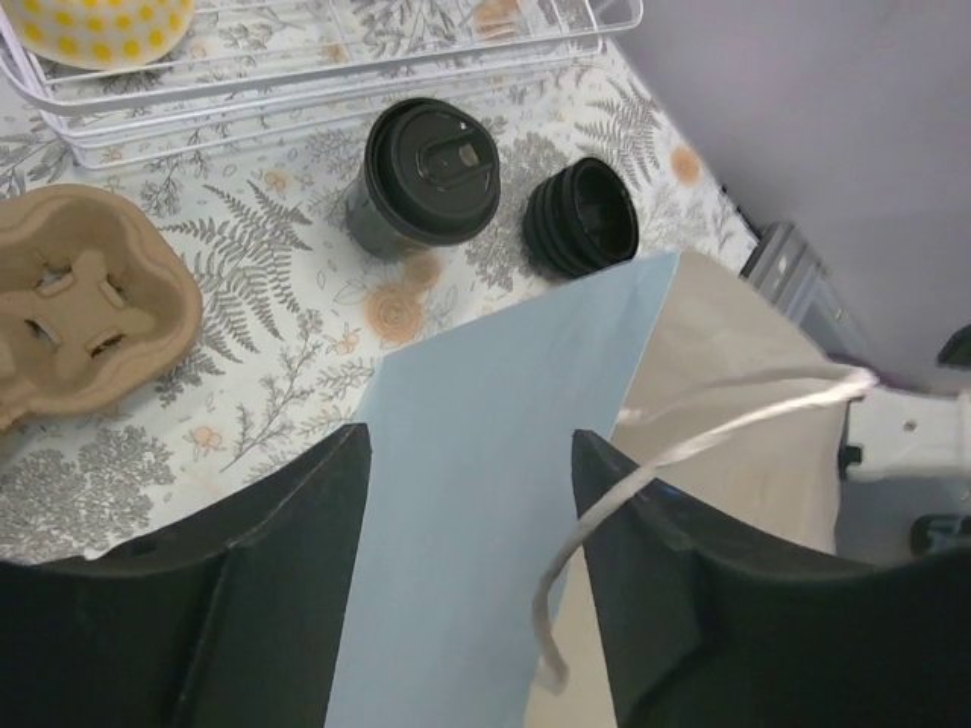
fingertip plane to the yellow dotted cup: 27.2 centimetres.
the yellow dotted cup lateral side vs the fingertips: Left.
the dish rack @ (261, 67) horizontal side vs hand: Left.
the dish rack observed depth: 41.3 centimetres.
